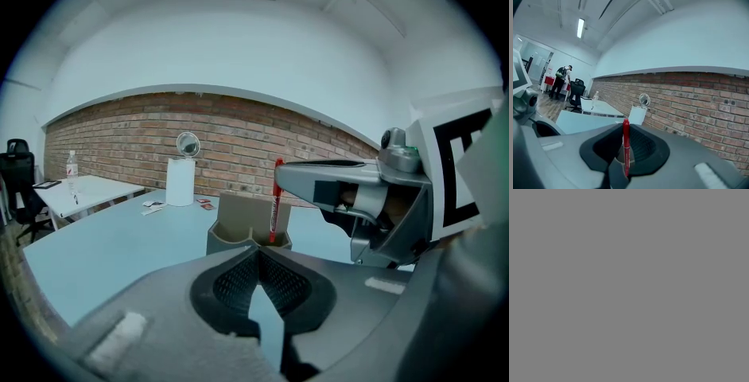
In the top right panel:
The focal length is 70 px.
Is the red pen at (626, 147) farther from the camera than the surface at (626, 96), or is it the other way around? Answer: The surface at (626, 96).
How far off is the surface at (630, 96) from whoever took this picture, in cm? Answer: 103.8 centimetres.
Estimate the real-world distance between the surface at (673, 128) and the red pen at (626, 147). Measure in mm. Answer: 613 millimetres.
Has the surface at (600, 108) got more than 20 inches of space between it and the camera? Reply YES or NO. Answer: YES.
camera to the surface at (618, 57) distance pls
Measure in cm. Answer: 146.4 centimetres.
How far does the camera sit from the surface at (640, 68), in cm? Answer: 86.3 centimetres.
